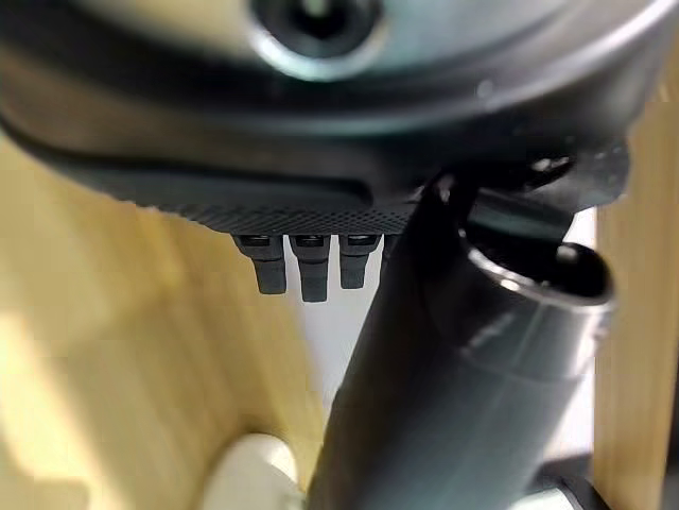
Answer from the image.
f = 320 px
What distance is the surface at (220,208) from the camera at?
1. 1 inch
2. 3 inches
2.
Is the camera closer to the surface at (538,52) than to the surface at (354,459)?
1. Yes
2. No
1.
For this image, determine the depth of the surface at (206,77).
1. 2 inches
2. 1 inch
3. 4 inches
1.
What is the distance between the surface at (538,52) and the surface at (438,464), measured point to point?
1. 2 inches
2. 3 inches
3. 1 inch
2.
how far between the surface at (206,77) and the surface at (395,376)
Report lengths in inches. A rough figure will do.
2 inches.
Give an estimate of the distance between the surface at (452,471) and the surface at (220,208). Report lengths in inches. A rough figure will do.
3 inches.
